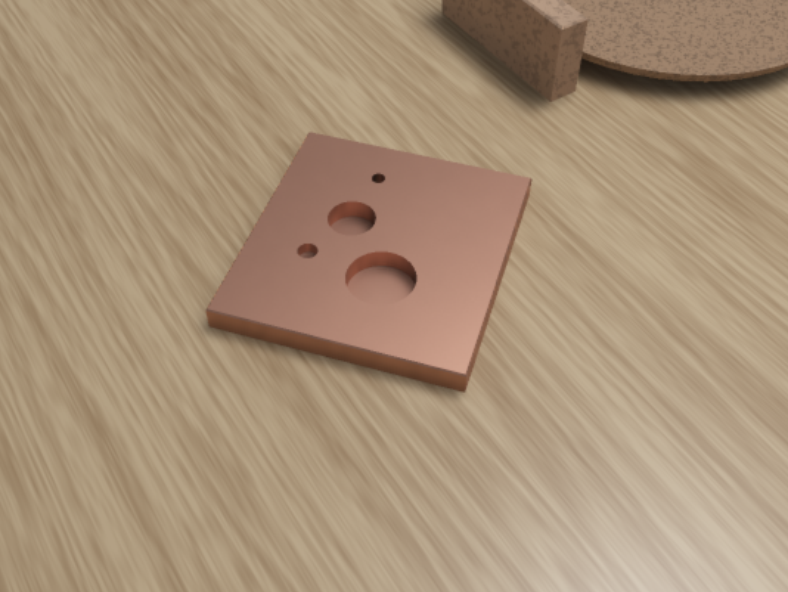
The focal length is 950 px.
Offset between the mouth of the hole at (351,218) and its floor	0.7cm
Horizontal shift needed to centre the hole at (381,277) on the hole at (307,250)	2.6cm
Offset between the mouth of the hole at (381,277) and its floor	0.7cm
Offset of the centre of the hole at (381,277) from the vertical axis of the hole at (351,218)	2.8cm
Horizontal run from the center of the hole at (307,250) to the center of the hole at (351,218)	2.0cm
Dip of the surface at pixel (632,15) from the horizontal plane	0 deg
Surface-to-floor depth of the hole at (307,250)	0.4cm
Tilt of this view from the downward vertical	41 deg
